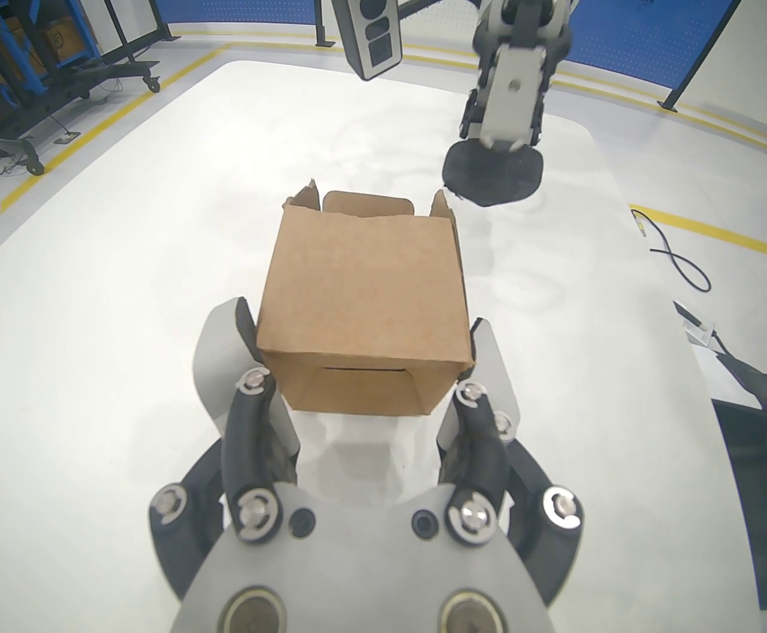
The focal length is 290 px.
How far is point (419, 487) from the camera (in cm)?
15.0
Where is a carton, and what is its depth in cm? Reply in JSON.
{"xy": [365, 277], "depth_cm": 11.3}
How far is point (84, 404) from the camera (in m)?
0.16
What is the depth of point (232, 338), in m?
0.09
